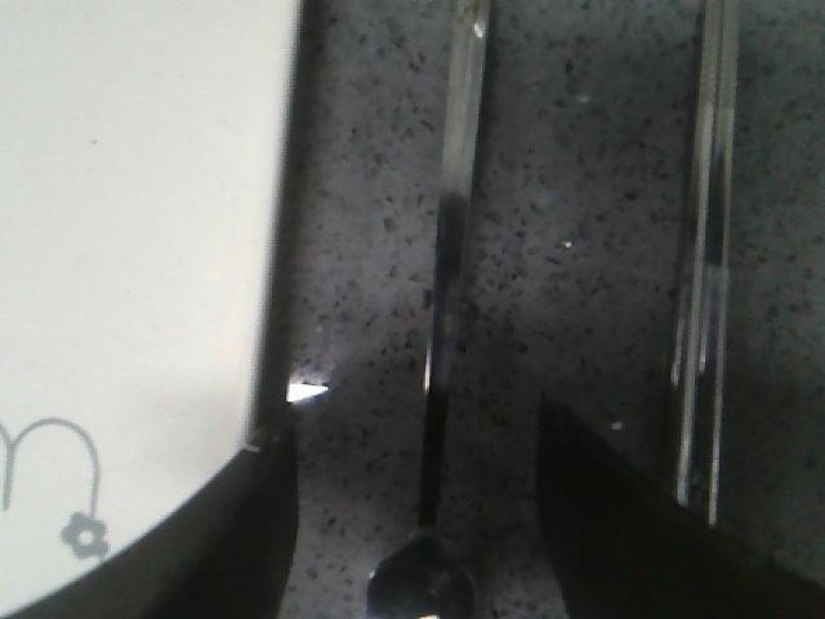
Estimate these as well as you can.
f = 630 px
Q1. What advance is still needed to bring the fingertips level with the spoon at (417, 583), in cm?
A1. 1.3 cm ahead.

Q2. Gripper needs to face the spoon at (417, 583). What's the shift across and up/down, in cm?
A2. Shift 0.1 cm left and 3.9 cm down.

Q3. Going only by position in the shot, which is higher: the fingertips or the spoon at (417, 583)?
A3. The fingertips are higher in the shot.

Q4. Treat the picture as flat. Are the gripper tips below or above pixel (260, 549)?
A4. In the picture, the gripper tips are above pixel (260, 549).

